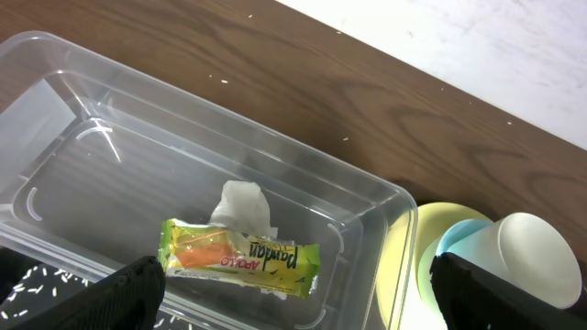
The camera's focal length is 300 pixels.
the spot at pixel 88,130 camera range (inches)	11.7
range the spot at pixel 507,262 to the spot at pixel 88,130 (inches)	15.7
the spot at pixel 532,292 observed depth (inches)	9.0
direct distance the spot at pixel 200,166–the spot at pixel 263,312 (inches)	6.0
